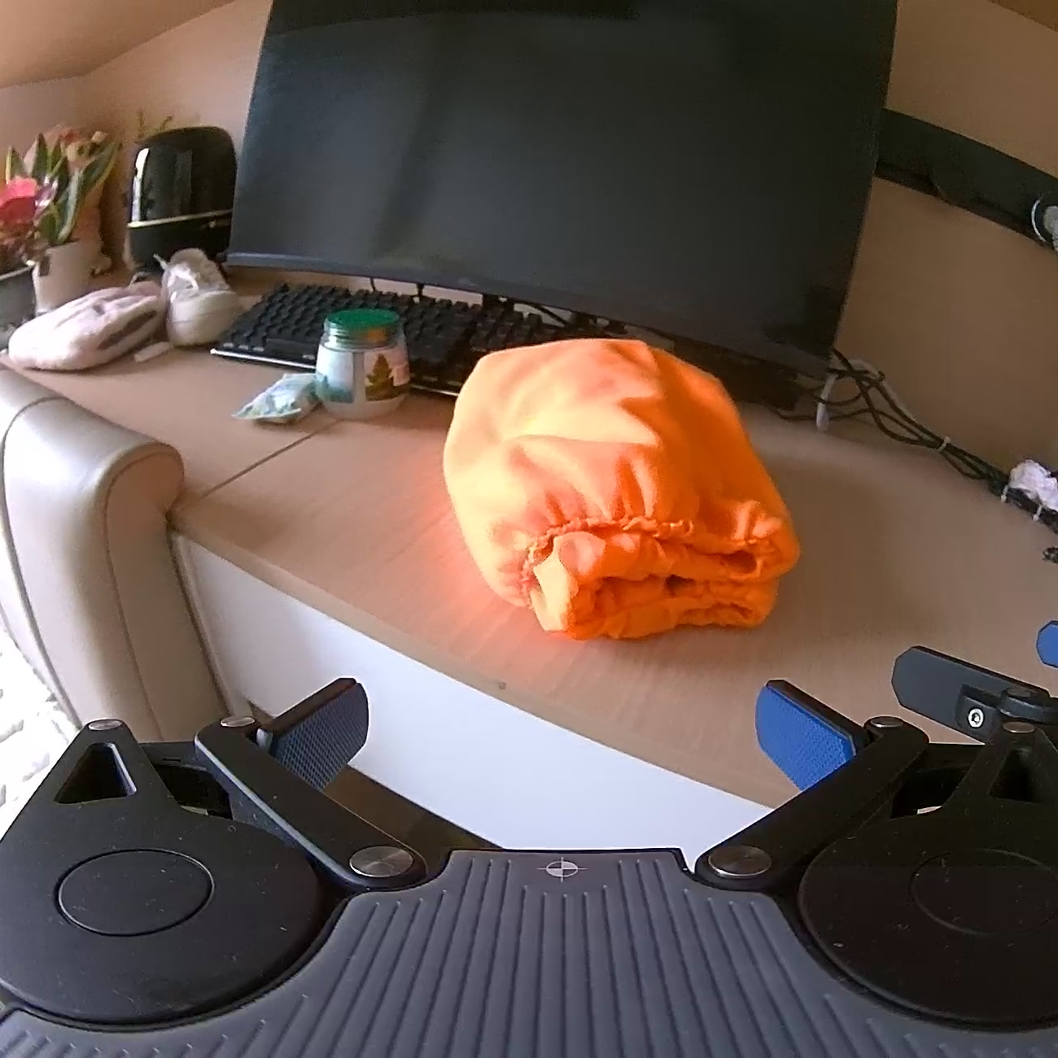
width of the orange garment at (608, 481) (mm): 206
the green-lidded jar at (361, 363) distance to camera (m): 0.51
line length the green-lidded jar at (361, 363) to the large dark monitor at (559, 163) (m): 0.26
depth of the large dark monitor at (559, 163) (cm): 50
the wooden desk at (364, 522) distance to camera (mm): 421
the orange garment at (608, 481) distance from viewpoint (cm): 34
